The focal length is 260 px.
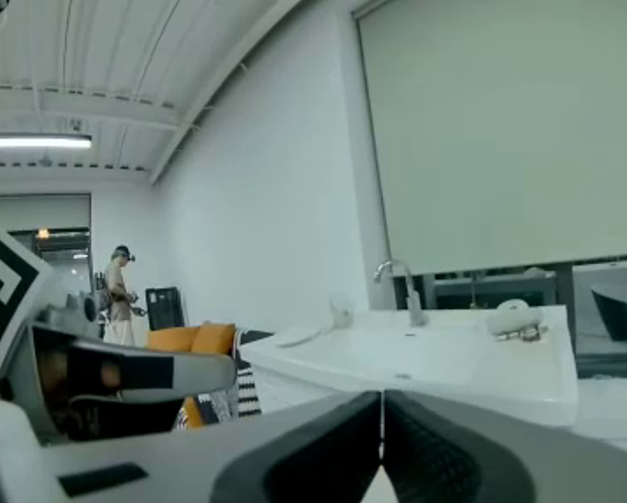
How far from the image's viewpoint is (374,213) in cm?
121.9

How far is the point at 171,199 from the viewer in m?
3.39

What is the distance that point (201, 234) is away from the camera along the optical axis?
257.0 centimetres

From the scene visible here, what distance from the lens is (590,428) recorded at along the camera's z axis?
0.43m

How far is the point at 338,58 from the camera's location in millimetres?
1192

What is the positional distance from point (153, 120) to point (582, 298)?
13.258 feet

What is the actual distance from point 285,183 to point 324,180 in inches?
12.42

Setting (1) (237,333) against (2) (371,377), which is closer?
(2) (371,377)

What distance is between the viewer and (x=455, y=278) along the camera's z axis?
1500 millimetres

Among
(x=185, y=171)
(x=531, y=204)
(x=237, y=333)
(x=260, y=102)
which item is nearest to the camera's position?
(x=531, y=204)

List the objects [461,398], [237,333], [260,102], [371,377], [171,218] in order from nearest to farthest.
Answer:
[461,398] < [371,377] < [260,102] < [237,333] < [171,218]

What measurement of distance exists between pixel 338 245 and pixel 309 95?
843 millimetres

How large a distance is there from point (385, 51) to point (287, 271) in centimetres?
132.7

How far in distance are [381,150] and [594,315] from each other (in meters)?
1.75

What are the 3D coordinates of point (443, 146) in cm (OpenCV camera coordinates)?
(53.6, -45.8, 98.7)

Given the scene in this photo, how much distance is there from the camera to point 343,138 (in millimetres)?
1186

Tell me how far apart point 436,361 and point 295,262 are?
99.3cm

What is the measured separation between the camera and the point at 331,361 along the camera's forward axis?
793mm

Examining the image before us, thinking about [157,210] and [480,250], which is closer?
[480,250]

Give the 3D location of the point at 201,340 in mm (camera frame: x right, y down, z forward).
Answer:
(-922, 696, 2084)

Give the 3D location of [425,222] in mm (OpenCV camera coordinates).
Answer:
(485, -130, 1073)

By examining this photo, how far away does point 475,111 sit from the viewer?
865mm

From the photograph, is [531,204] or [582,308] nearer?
[531,204]
